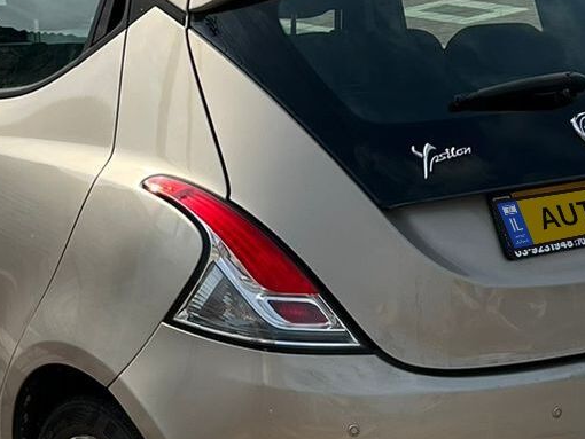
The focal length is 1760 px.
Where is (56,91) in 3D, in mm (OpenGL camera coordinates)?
(-535, 292, -3988)

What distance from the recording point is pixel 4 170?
402cm

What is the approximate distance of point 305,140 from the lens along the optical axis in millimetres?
3499

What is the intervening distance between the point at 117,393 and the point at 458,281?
0.73 metres

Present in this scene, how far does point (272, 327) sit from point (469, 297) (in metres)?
0.40

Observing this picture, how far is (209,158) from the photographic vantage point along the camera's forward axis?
3.55m

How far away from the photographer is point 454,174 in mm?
3557

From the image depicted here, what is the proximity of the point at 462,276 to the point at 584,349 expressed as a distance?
0.33 metres

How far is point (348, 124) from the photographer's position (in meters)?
3.54

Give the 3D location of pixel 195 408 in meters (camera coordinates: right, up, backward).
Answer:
(-0.19, -0.37, -3.42)

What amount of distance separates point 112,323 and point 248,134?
0.48 meters

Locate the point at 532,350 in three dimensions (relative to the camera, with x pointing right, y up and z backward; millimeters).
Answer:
(480, -262, -3537)

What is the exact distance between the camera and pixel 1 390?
13.2ft

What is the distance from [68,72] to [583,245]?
47.9 inches

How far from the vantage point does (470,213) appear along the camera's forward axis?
3555 millimetres

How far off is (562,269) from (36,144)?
1.22 meters

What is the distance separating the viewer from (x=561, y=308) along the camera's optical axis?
3579 mm

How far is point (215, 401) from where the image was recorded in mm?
3398
